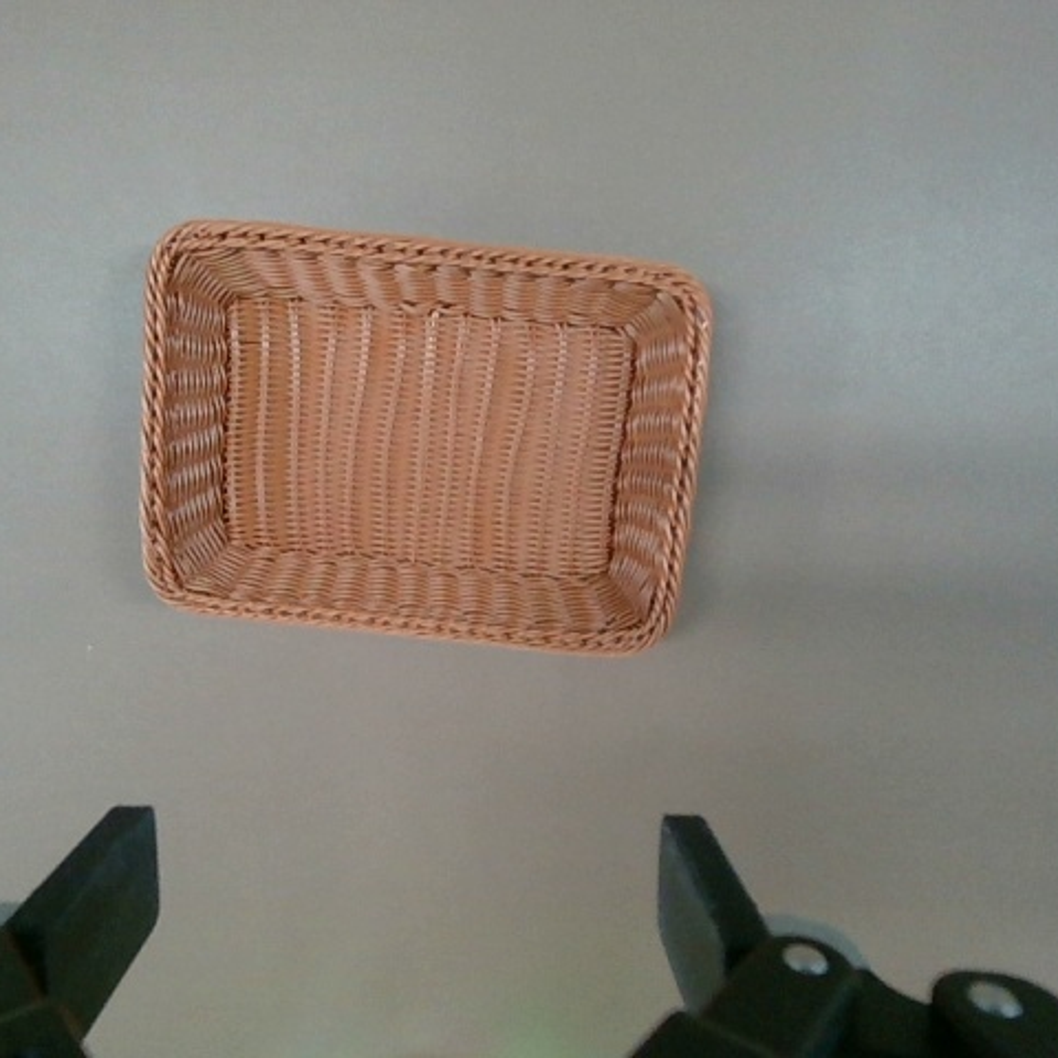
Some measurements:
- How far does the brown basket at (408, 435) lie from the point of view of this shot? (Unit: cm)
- 58.7 cm, roughly.
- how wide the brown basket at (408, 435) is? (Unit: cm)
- My estimate is 24.2 cm.
